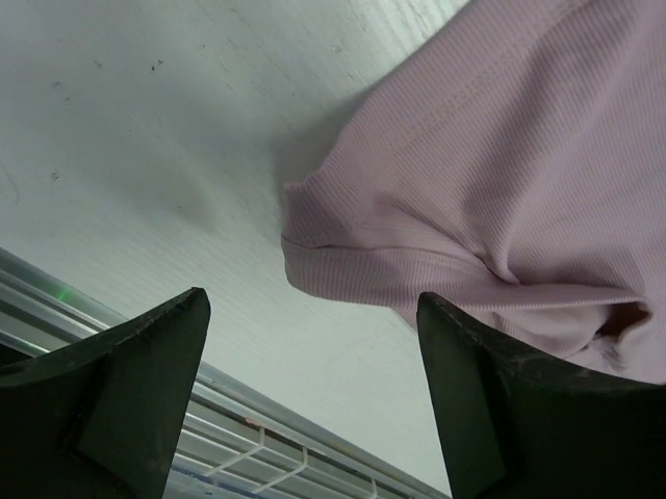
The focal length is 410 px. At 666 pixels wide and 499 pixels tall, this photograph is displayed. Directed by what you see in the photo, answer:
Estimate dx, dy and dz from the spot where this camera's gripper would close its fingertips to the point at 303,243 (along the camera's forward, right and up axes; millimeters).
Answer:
(21, -4, 21)

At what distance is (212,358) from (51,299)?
3.27 inches

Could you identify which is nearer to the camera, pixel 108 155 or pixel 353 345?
pixel 108 155

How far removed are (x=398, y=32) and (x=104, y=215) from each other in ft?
0.422

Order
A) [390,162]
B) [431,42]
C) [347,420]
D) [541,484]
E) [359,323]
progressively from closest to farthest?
[541,484] → [431,42] → [390,162] → [359,323] → [347,420]

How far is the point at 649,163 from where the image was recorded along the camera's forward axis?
17.0 centimetres

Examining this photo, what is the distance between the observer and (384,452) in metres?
0.317

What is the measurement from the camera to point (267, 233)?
174mm

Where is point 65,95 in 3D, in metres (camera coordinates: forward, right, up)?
(0.133, -0.086, 0.052)

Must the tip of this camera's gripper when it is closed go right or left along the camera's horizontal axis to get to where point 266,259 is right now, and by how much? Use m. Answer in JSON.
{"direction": "left", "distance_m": 0.021}

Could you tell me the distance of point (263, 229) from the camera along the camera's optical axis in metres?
0.173

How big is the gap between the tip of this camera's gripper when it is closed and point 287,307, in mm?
57

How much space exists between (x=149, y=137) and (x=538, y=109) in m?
0.142

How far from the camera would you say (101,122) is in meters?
0.140

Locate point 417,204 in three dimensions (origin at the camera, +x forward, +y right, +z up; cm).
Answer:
(17.2, 3.9, 2.1)

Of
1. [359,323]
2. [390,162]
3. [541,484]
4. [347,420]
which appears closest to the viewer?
[541,484]

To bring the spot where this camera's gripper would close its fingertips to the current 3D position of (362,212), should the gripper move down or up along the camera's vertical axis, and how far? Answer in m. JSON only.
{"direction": "up", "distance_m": 0.033}

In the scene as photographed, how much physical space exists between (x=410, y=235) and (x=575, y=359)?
0.134 metres

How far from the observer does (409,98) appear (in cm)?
14.3

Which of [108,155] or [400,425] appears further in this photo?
[400,425]

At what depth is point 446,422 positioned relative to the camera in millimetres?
111

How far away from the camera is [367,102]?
0.142 m

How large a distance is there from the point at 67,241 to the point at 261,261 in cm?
8.1

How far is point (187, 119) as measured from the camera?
0.463ft

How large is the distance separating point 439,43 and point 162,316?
121mm

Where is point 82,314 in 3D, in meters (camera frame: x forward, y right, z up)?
(0.196, -0.117, -0.029)
